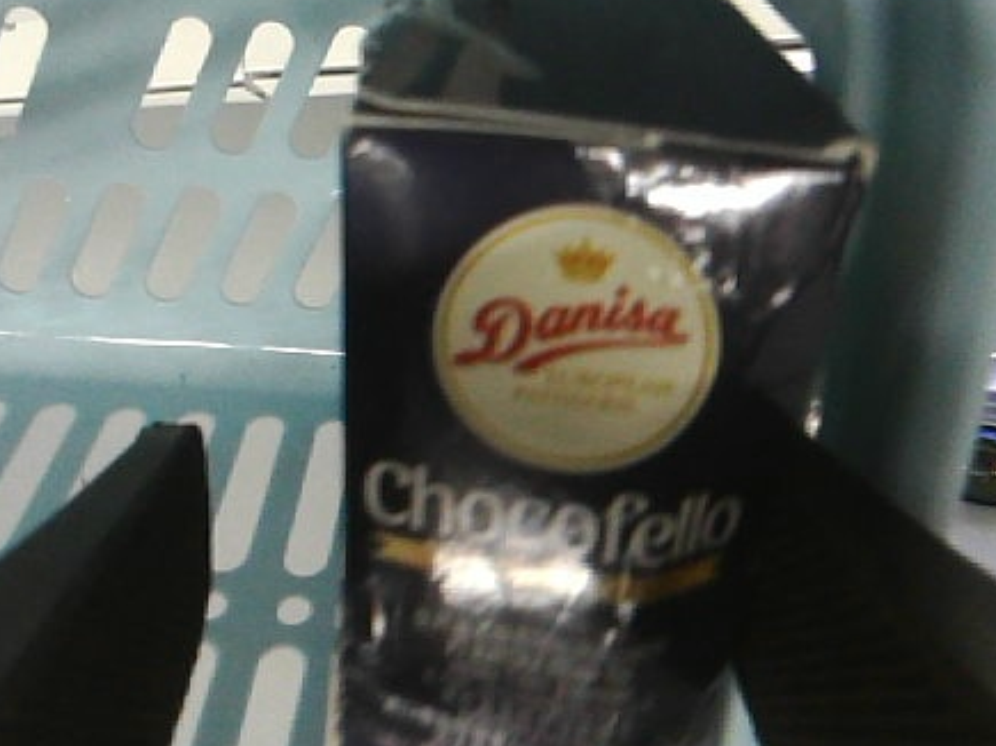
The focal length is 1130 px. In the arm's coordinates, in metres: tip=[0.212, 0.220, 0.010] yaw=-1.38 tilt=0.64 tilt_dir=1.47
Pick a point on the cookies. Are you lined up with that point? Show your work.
Cookies: at (573, 465)
Spot straight below the gripper: (462, 511)
Offset right in the image ≈ 0.023 m
Offset up in the image ≈ 0.017 m
Image right, in the arm's axes = (cos(yaw), sin(yaw)) = (cos(-1.38), sin(-1.38)) = (0.190, -0.982)
Image up, in the arm's axes = (-sin(yaw), cos(yaw)) = (0.982, 0.190)
Move = offset right * image right + offset up * image up = 0.023 * (0.190, -0.982) + 0.017 * (0.982, 0.190) = (0.021, -0.019) m
New position = tip + move = (0.212, 0.220) + (0.021, -0.019) = (0.233, 0.201) m
Distance to move = sqrt(0.021^2 + (-0.019)^2) = 0.028 m
Lined up (within 0.02 m)? 0.028 >= 0.02, so no
